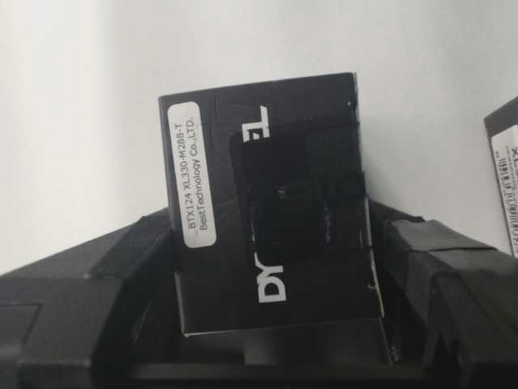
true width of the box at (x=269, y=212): 4.4cm
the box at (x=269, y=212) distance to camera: 11.5cm
